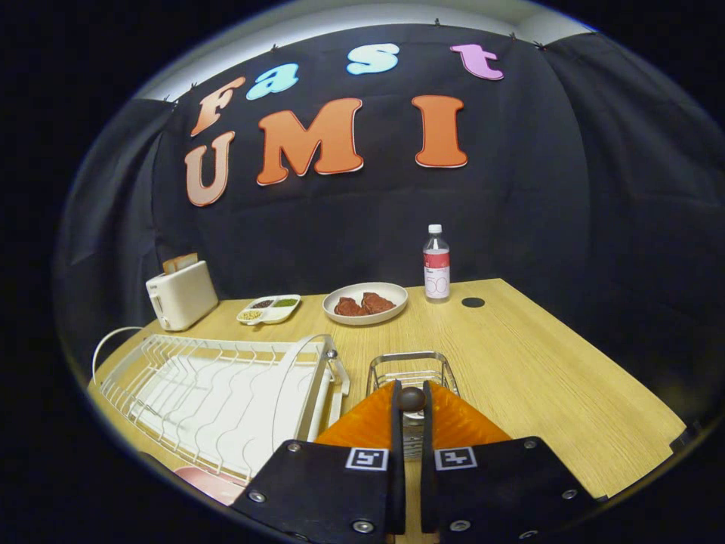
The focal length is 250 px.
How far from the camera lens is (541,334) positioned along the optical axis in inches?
12.43

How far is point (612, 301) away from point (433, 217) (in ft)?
2.20

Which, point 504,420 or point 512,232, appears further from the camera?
point 512,232

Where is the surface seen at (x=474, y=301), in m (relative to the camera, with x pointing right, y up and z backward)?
(0.244, -0.073, -0.500)

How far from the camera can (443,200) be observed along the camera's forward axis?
651 mm

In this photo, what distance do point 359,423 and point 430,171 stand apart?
0.70m

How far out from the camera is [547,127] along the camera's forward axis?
0.51m

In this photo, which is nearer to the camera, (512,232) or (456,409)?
(456,409)

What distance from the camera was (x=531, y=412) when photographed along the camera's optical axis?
0.18 m

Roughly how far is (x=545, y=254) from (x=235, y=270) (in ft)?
3.49

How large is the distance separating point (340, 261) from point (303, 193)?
264mm

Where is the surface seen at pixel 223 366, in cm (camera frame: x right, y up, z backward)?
(-24.2, -17.2, -33.8)

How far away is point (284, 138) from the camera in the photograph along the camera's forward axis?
0.66 m

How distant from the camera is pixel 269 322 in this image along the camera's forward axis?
0.52 m

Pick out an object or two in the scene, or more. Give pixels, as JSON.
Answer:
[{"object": "small wire basket", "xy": [411, 364]}]

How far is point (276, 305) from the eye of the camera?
607 millimetres

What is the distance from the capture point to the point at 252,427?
216 millimetres

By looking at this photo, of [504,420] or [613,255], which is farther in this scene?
[613,255]
